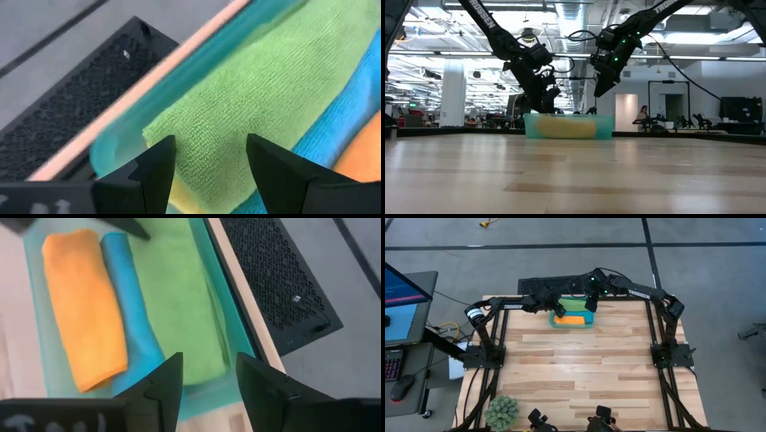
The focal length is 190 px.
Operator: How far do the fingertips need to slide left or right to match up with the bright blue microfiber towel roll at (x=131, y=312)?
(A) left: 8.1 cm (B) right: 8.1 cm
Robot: A
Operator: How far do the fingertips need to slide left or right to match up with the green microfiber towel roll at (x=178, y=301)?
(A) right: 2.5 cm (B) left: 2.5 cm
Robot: B
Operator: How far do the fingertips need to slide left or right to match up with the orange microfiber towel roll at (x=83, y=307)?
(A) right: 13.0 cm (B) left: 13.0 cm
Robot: B
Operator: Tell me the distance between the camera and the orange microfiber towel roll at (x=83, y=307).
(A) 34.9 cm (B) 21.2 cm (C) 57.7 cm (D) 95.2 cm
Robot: B
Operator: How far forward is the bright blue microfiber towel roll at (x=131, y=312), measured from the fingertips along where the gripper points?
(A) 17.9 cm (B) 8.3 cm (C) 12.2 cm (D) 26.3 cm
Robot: C
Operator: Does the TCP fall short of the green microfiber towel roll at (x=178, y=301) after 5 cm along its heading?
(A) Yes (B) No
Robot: A
